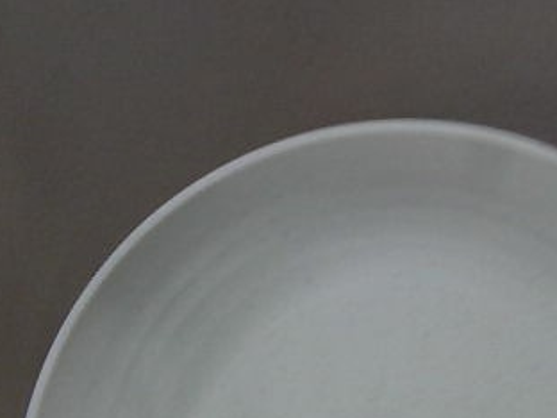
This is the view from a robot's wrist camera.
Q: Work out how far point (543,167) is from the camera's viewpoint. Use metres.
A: I'd say 0.200 m.
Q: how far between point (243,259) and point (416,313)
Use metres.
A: I'd say 0.051 m.
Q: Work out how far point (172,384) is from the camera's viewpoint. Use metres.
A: It's 0.237 m away.
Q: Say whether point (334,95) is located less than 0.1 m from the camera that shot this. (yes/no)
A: No.
